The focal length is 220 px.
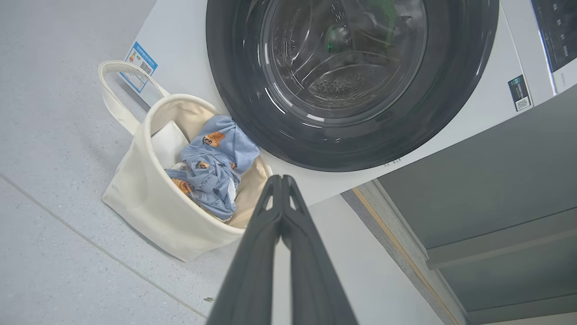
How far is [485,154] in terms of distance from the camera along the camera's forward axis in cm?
129.9

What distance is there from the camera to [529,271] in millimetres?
1498

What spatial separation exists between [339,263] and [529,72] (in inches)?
36.95

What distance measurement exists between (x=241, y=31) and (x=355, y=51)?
224 millimetres

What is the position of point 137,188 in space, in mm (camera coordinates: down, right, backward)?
(55, -263, -382)

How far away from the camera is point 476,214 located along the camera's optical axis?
1.521 m

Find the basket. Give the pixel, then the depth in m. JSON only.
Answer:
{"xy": [148, 211], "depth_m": 0.399}

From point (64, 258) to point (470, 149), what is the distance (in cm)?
179.1

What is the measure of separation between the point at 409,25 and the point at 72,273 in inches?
27.88

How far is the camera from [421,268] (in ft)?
5.111

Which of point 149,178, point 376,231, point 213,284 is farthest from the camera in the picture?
point 376,231

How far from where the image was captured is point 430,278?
5.344ft

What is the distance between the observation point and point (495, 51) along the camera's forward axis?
0.345m

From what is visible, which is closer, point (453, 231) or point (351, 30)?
point (351, 30)

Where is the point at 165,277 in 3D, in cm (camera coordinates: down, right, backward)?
(25.3, -25.7, -45.5)

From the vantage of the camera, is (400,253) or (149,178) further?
(400,253)

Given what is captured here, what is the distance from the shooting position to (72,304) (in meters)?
0.330

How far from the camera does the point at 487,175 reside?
1.361 metres
